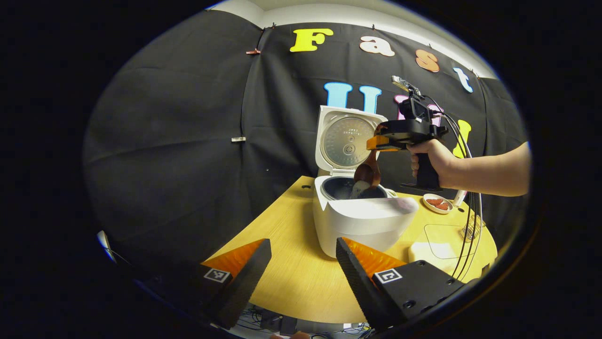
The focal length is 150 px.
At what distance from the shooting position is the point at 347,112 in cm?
40.7

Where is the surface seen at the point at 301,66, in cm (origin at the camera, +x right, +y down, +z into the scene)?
(0.4, -73.8, 70.4)

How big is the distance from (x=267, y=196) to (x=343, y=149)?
2.365 ft

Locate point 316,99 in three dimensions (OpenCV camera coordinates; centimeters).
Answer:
(8.8, -48.2, 76.9)

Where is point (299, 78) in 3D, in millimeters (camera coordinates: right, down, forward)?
(-10, -642, 741)

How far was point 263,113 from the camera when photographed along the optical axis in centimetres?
83.8

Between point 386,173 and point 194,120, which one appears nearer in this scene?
point 194,120

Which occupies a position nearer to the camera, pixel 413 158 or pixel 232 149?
pixel 413 158

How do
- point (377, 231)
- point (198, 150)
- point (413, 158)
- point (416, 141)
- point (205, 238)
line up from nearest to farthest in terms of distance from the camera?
point (416, 141) < point (413, 158) < point (377, 231) < point (198, 150) < point (205, 238)

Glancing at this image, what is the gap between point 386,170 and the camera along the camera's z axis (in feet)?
2.598

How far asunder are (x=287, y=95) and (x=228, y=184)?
0.693m

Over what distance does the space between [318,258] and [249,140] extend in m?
0.814

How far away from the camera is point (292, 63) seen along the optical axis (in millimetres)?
707

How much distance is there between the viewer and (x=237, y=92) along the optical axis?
0.697 meters

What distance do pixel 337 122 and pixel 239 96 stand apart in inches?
25.70

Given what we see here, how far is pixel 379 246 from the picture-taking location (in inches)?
11.26

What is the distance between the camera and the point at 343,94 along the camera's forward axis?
0.715m

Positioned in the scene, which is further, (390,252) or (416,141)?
(390,252)

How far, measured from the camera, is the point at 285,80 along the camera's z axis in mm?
751

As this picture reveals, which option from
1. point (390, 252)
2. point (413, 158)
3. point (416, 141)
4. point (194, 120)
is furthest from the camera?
point (194, 120)

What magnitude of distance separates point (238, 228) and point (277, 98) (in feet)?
3.364

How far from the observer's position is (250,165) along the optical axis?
0.919m

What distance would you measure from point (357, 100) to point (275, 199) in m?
0.916
